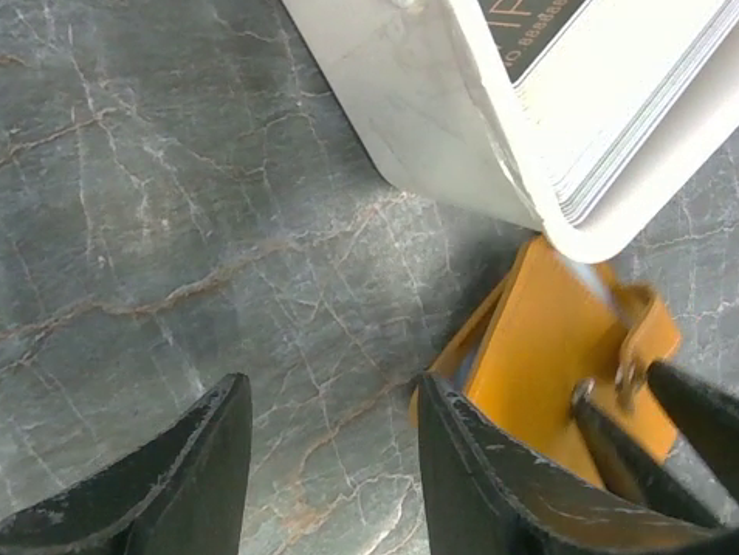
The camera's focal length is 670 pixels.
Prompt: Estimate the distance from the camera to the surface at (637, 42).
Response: I'd say 5.3 inches.

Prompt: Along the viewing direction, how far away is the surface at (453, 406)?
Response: 4.7 inches or so.

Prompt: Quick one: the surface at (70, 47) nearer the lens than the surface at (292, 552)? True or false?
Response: True

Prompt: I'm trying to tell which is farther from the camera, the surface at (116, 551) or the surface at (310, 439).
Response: It would be the surface at (310, 439).

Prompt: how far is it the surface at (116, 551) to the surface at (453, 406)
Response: roughly 2.8 inches

